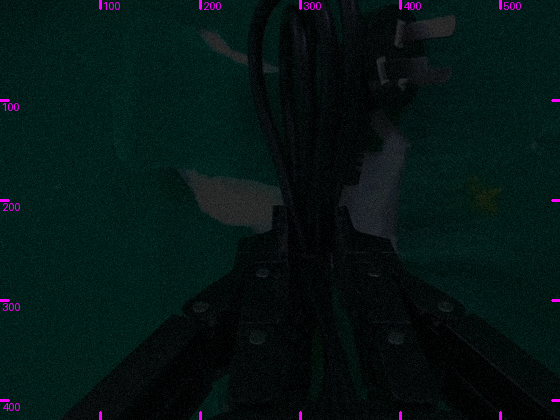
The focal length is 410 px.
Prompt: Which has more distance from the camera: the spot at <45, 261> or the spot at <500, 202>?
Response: The spot at <45, 261>.

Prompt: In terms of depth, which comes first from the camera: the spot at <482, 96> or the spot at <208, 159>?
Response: The spot at <482, 96>.

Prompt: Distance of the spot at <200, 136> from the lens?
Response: Approx. 20.1cm.

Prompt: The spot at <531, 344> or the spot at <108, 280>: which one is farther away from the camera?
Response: The spot at <108, 280>.

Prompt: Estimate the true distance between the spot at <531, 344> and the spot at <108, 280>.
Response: Approx. 21.7cm.

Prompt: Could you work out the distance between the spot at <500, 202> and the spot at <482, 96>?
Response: Approx. 4.6cm.

